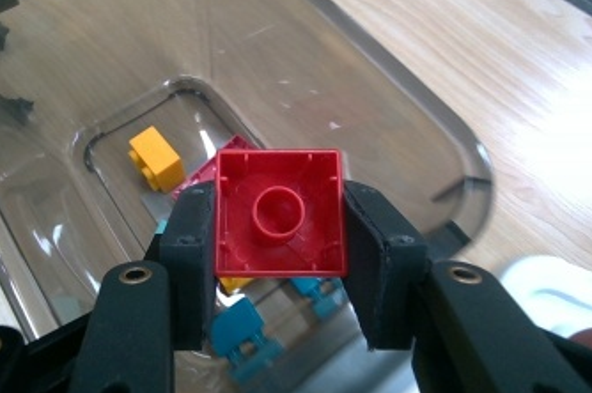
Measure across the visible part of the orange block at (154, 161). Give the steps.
Physical span ≈ 2.5 cm
Edge pixels: (141, 171), (173, 149)
Span in pixels = √((173 - 141)² + (171 - 149)²) = 39 px
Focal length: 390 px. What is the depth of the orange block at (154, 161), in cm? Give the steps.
Depth = focal length × physical span / span in pixels = 390 × 2.5 / 39 = 25.0 cm
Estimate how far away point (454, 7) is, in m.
0.340
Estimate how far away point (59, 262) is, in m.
0.253
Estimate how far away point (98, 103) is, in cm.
30.1
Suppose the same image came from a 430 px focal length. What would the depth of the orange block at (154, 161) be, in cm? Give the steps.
Depth = focal length × physical span / span in pixels = 430 × 2.5 / 39 = 27.6 cm
